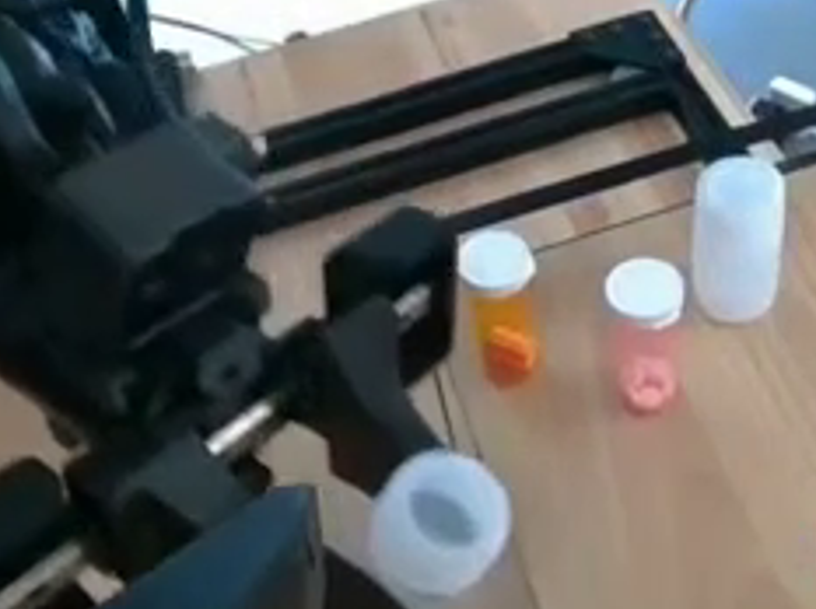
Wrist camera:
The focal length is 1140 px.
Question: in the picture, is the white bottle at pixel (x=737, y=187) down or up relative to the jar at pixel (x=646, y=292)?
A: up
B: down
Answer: A

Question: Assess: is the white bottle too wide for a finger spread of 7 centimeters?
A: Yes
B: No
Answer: B

